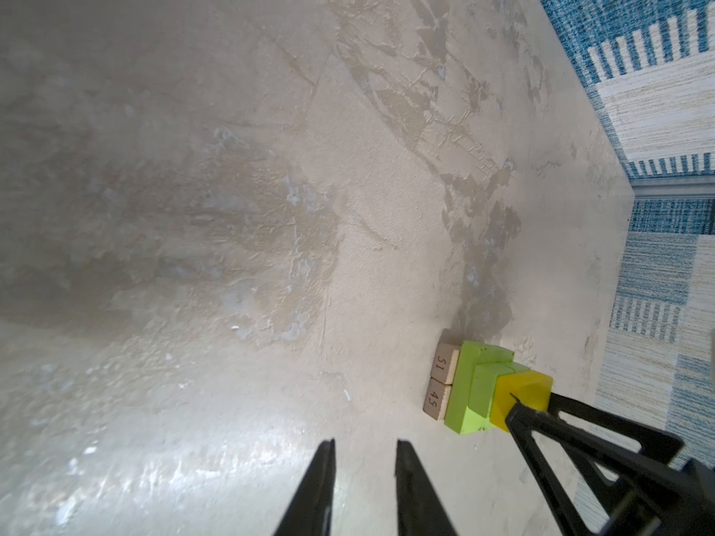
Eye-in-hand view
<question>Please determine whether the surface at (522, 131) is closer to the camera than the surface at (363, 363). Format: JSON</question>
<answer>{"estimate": false}</answer>
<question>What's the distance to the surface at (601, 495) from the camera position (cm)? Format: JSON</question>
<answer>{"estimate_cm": 20.2}</answer>
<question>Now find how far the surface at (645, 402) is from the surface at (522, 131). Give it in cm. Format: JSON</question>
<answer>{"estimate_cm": 61.8}</answer>
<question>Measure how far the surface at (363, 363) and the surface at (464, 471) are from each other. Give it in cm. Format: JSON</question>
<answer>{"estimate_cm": 18.8}</answer>
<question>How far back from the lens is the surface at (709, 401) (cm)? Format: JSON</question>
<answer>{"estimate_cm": 51.3}</answer>
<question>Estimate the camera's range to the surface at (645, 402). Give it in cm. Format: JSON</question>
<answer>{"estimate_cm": 56.8}</answer>
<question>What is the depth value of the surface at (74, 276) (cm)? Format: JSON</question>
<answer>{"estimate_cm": 10.2}</answer>
